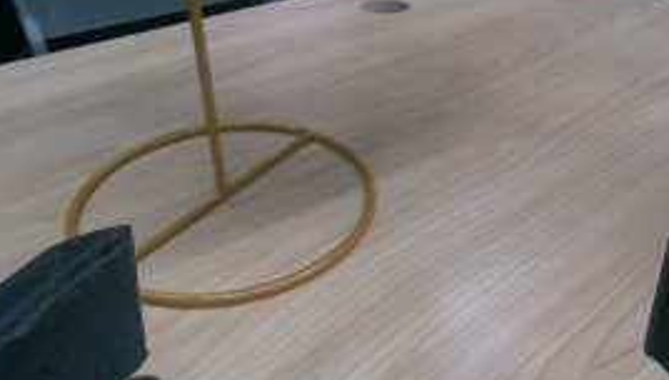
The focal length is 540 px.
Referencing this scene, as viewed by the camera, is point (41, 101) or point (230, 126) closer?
point (230, 126)

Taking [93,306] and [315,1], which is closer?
[93,306]

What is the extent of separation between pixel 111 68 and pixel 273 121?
7.01 inches

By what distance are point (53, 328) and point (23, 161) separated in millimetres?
310

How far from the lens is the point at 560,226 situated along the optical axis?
0.876 ft

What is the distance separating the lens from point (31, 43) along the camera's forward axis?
5.083 feet

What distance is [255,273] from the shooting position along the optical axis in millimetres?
244

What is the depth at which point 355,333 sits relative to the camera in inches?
8.44

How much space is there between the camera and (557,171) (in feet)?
1.01

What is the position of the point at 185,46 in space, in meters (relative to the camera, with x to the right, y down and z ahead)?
(-0.131, -0.125, 0.490)

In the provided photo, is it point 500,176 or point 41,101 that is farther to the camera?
point 41,101

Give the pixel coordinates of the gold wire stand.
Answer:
(223, 201)

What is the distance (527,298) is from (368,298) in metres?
0.07

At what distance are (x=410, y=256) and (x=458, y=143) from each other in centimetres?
11.3

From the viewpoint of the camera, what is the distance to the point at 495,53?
0.46 metres

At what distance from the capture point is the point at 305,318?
222 mm

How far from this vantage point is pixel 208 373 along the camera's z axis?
200 mm

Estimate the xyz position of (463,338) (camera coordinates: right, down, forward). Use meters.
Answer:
(0.051, 0.059, 0.210)
